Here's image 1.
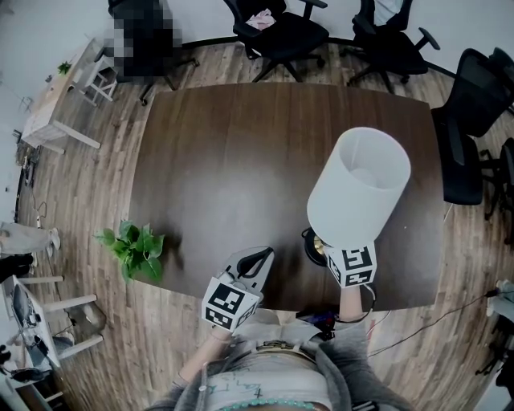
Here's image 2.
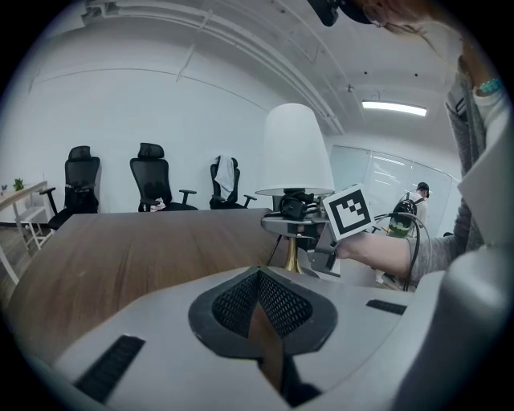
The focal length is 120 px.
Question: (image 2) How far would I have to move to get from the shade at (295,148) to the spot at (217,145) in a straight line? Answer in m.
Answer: 1.76 m.

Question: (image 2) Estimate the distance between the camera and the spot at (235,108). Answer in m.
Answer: 1.54 m.

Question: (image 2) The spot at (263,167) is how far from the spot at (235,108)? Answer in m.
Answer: 1.99 m.

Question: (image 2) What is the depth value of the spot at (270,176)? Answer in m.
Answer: 0.19 m.

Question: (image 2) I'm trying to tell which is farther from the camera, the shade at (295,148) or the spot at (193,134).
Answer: The spot at (193,134).

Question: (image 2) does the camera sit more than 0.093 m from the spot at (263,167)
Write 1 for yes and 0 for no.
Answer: 1

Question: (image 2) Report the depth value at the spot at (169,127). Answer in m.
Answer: 1.18 m.

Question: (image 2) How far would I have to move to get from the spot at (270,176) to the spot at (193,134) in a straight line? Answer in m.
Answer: 1.73 m.

